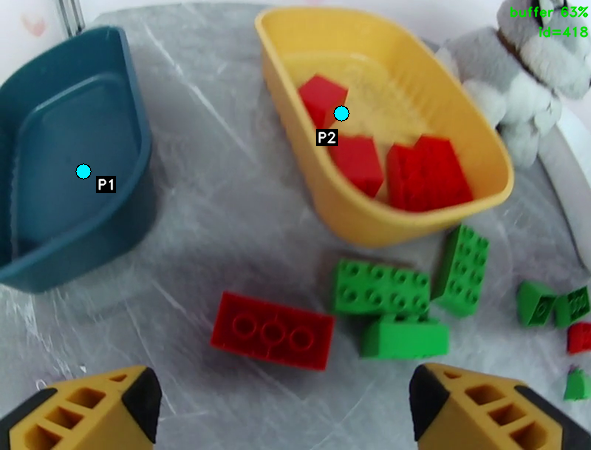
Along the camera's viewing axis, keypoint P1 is 21.0 centimeters out.
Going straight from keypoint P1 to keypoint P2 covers 22.5 centimeters.
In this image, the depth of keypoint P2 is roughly 25.1 centimeters.
